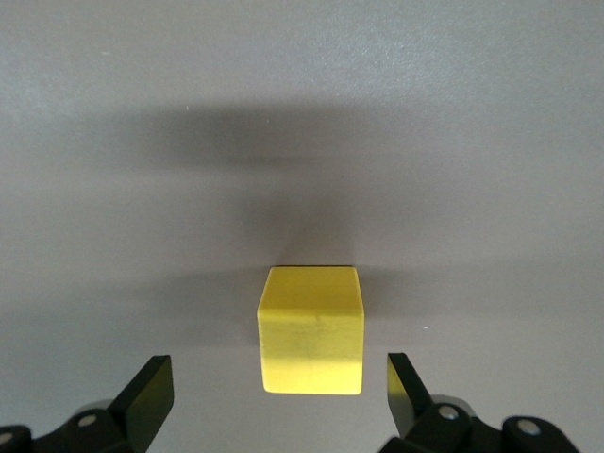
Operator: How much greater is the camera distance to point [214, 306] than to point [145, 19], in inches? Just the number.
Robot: 2
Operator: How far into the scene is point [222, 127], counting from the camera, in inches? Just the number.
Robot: 7
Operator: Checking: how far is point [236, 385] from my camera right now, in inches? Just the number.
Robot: 9
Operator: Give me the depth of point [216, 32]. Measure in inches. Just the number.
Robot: 7
